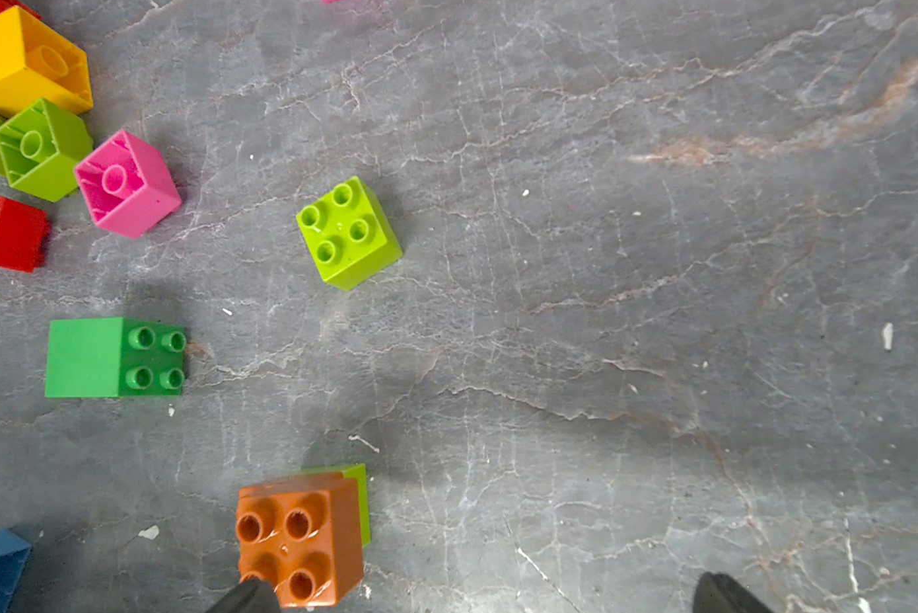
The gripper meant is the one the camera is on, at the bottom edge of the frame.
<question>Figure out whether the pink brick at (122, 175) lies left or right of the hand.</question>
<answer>left</answer>
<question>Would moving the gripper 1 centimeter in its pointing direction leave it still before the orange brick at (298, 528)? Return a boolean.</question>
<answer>true</answer>
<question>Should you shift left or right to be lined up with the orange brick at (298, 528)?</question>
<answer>left</answer>
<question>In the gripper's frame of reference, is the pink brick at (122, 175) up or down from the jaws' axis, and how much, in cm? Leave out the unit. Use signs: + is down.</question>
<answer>-6.1</answer>
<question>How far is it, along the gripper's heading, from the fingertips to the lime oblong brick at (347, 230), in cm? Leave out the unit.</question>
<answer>12.1</answer>
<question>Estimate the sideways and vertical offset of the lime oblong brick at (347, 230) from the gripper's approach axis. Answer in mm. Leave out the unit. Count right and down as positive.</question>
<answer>(-59, -46)</answer>
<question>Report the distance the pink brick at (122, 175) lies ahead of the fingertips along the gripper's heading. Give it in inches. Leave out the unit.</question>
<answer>6.3</answer>
